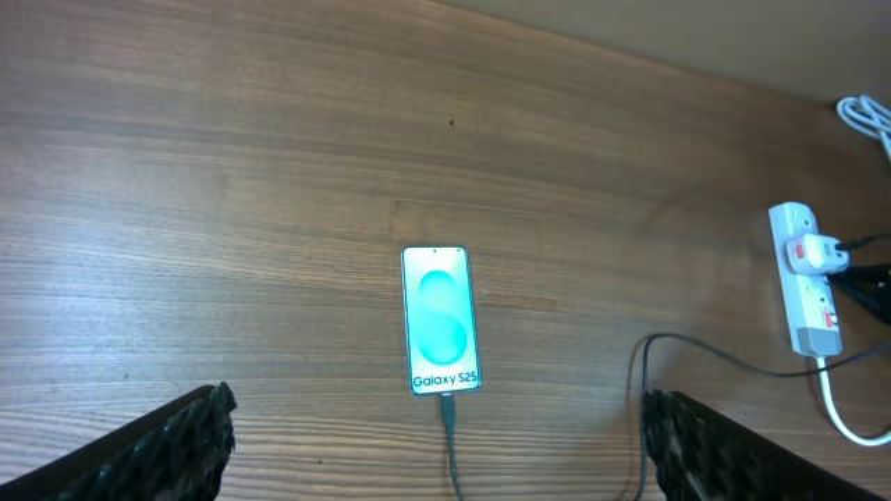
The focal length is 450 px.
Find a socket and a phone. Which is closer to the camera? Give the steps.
Socket: at (815, 334), depth ≈ 55.9 cm
Phone: at (440, 324), depth ≈ 45.0 cm
Depths: 45.0 < 55.9
Closer to the camera: phone
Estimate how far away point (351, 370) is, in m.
0.42
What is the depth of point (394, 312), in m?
0.44
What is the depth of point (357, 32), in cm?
52.6
